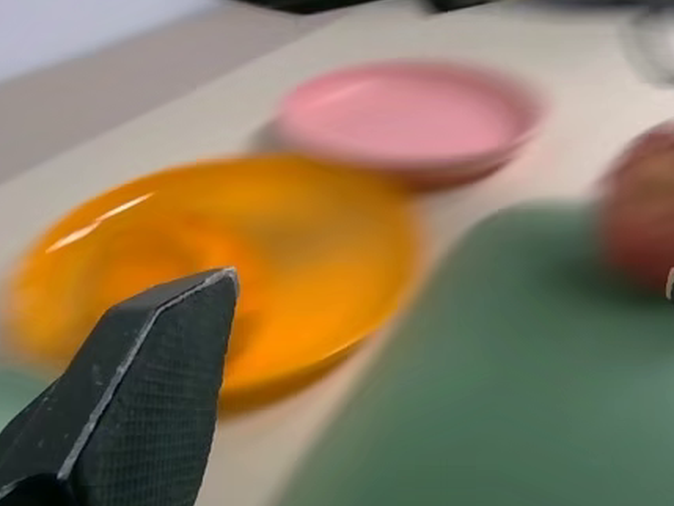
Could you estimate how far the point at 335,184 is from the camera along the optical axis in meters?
0.383

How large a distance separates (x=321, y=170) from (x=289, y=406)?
0.583 feet

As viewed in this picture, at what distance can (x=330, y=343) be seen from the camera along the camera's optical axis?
27.5 cm

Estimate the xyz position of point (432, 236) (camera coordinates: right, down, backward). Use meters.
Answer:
(0.056, -0.009, -0.353)

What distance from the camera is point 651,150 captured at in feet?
0.885

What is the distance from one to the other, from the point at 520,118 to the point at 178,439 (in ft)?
1.382

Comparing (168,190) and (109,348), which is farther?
(168,190)

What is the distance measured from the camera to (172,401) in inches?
3.06

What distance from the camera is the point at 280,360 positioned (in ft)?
0.895

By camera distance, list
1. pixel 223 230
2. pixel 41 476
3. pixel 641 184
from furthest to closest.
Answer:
1. pixel 223 230
2. pixel 641 184
3. pixel 41 476

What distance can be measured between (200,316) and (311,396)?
0.178 metres

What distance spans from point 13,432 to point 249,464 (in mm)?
181

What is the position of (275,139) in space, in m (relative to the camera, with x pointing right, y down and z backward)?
(-0.047, -0.089, -0.488)

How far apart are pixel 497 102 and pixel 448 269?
0.716 feet

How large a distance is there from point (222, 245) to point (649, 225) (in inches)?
8.76

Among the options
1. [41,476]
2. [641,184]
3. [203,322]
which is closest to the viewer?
[41,476]

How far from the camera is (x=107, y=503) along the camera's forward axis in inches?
2.49

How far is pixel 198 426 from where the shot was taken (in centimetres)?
8.6

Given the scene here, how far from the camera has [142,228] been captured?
370 millimetres

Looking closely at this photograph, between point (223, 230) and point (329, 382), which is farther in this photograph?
point (223, 230)

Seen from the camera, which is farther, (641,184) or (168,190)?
(168,190)

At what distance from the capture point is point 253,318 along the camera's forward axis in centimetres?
30.1

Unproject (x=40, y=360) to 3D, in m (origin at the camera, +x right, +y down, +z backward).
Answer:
(-0.125, 0.046, -0.275)
